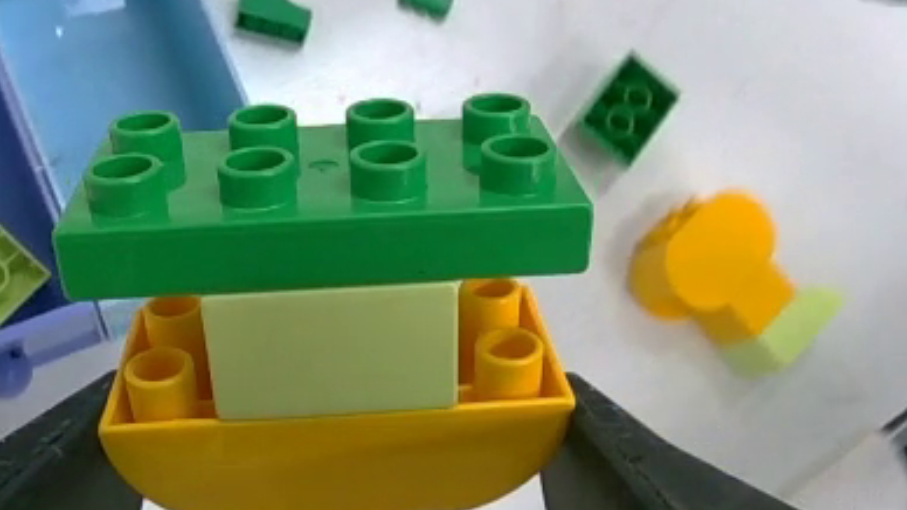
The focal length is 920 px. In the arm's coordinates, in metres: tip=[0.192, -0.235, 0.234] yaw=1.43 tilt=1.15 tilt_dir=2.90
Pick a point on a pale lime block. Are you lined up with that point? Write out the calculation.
Pale lime block: at (351, 349)
Going straight down, the gripper lands at: (340, 391)
Error right in the picture ≈ -0.004 m
Error up in the picture ≈ 0.000 m
Picture right, in the arm's axes = (cos(yaw), sin(yaw)) = (cos(1.43), sin(1.43)) = (0.140, 0.990)
Picture up, in the arm's axes = (-sin(yaw), cos(yaw)) = (-0.990, 0.140)
Move = error right × picture right + error up × picture up = -0.004 × (0.140, 0.990) + 0.000 × (-0.990, 0.140) = (-0.001, -0.004) m
New position = tip + move = (0.192, -0.235) + (-0.001, -0.004) = (0.191, -0.239) m
Length of the move = √((-0.001)² + (-0.004)²) = 0.004 m
Lined up (within 0.02 m)? 0.004 < 0.02, so yes
